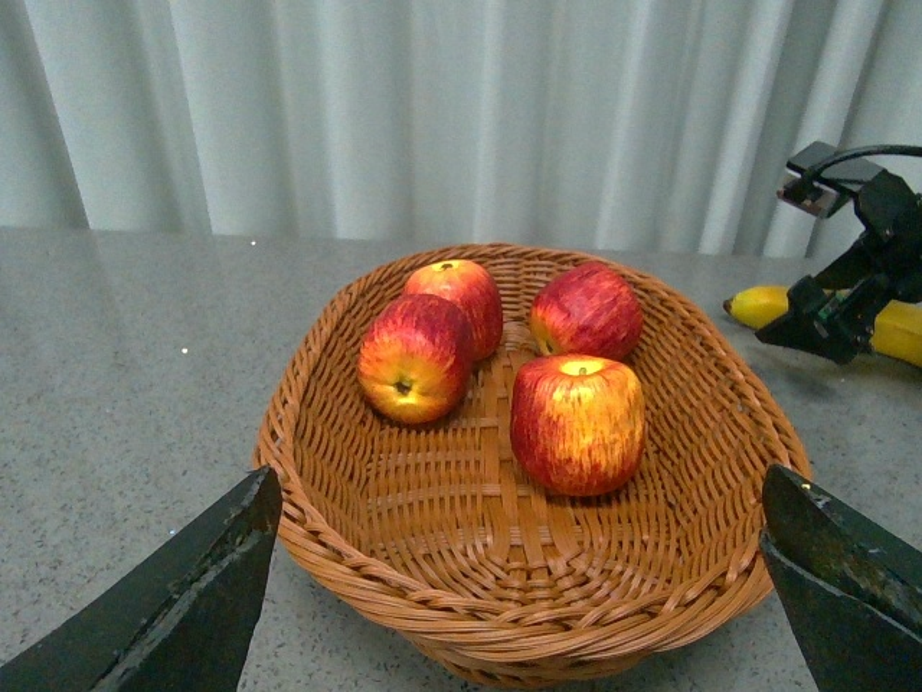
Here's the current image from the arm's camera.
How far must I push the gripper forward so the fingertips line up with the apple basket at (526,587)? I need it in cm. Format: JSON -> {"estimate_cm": 9}
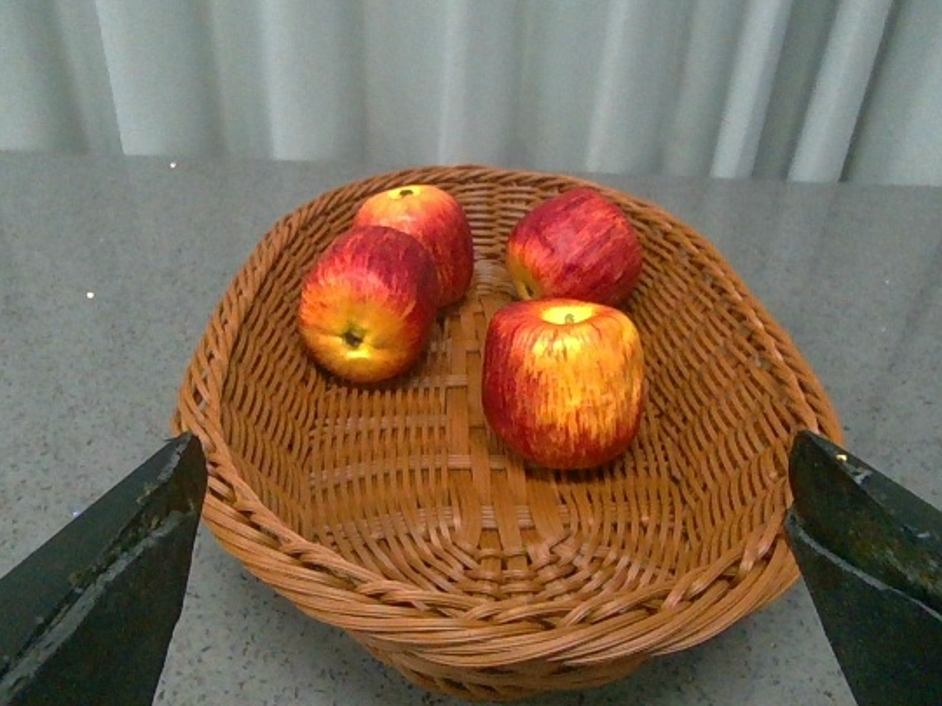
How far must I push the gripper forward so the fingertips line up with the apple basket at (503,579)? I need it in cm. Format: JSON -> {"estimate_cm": 9}
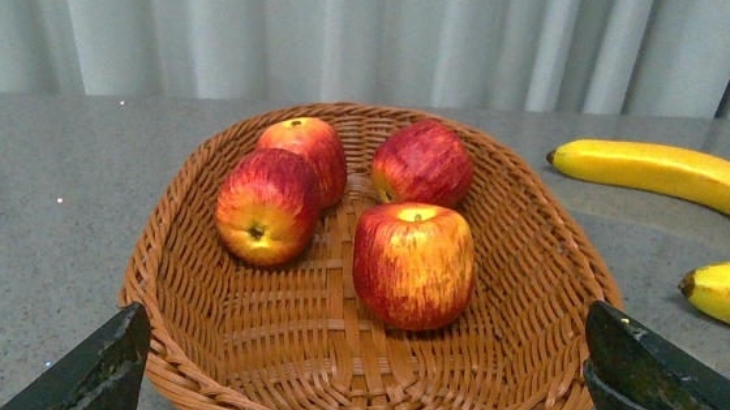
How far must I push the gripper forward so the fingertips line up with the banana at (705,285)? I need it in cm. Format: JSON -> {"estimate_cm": 17}
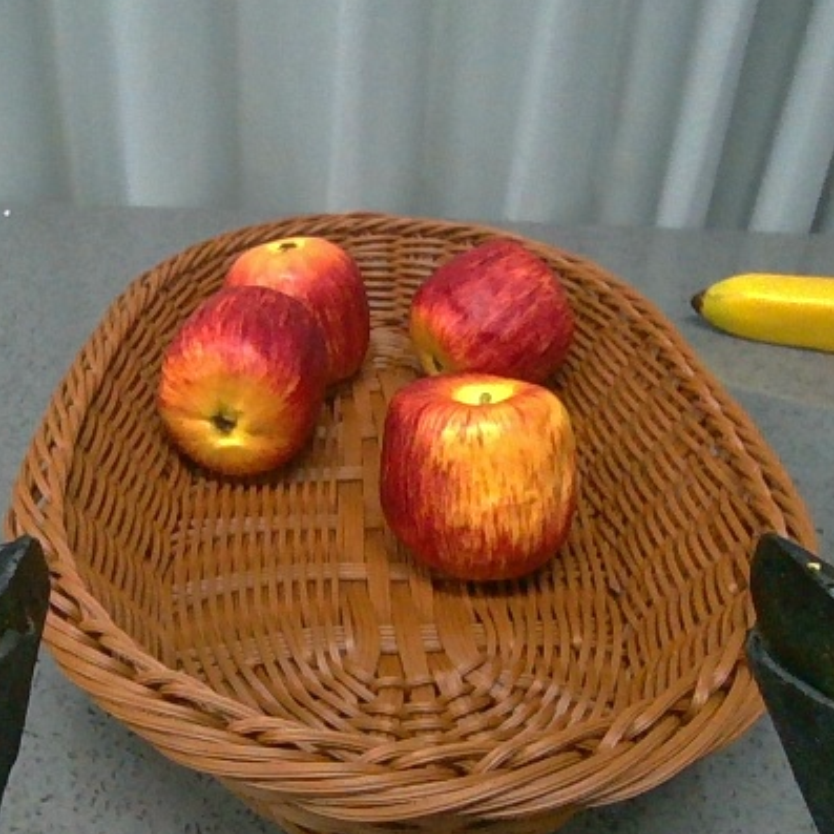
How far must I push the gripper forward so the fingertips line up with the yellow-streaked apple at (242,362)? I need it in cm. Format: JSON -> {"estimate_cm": 19}
